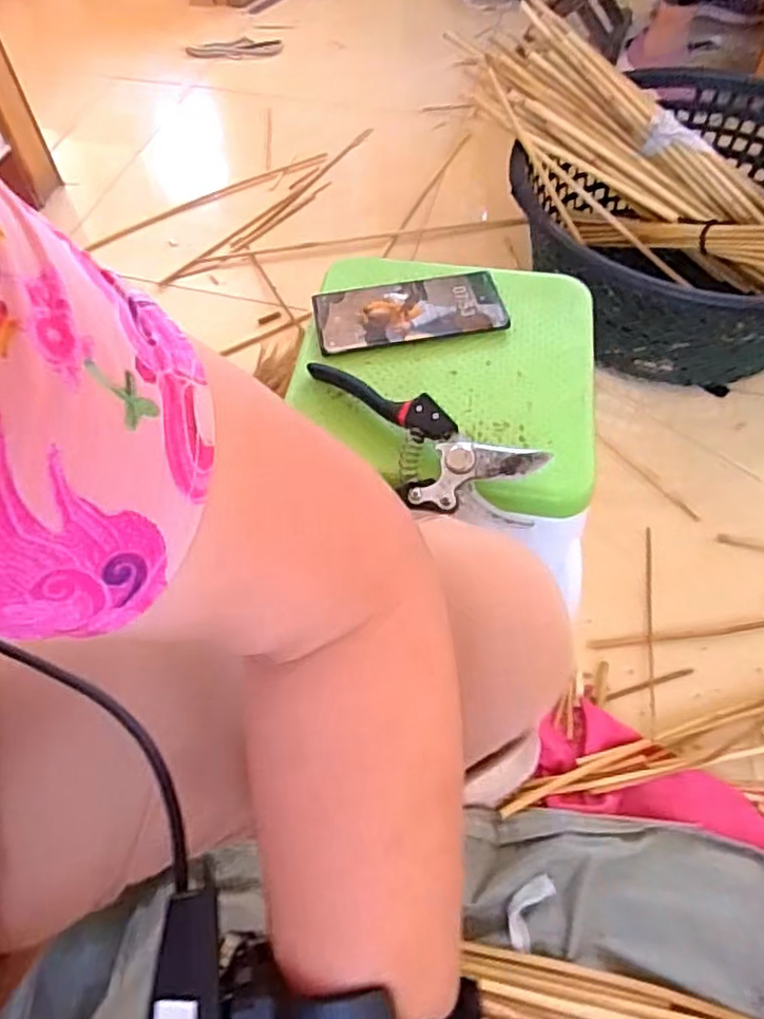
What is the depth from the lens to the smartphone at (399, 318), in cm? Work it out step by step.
Edge pixels: (314, 327), (501, 298)
True span across the view ≈ 16.2 cm
Span in the image = √((501 - 314)² + (327 - 298)²) = 189 px
Focal length ≈ 680 px
Distance = focal length · true span / span in the image = 680 · 16.2 / 189 = 58.3 cm
